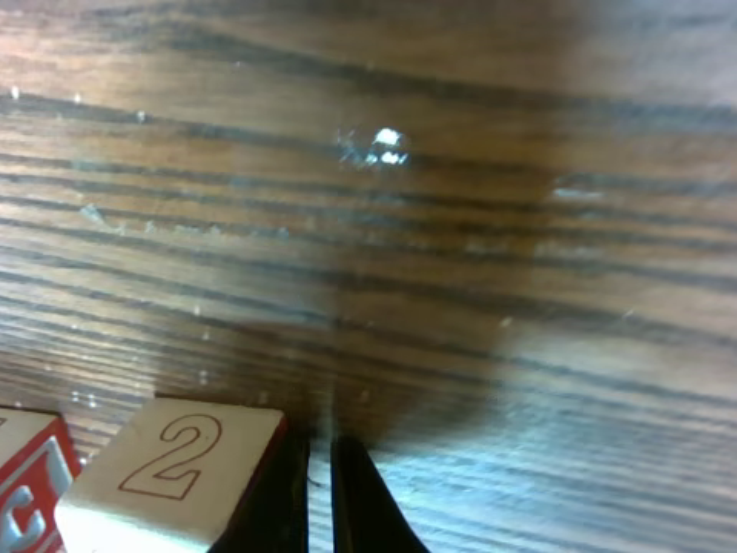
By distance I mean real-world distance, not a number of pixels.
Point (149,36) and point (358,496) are seven centimetres apart.
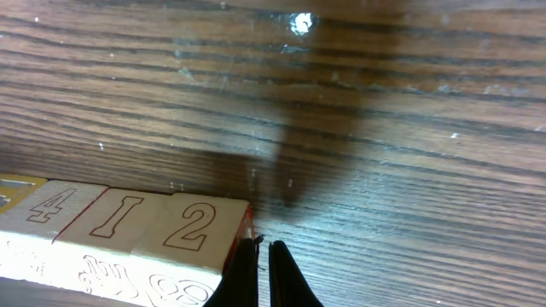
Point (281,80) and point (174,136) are four centimetres apart.
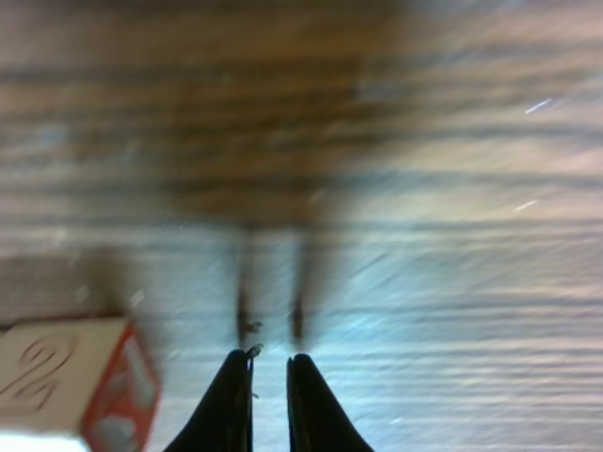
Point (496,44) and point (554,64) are one centimetre apart.
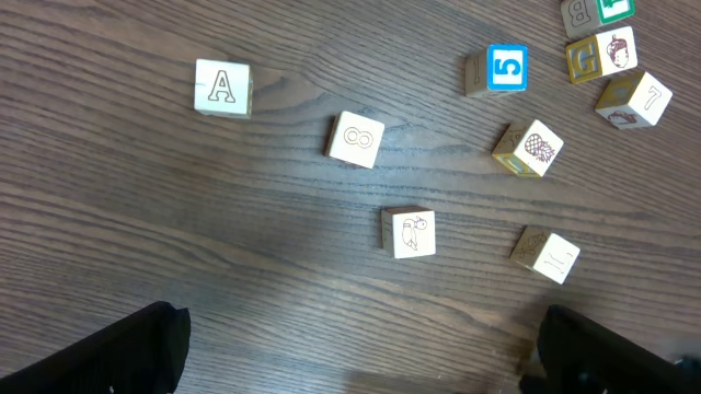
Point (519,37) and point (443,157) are eleven centimetres apart.
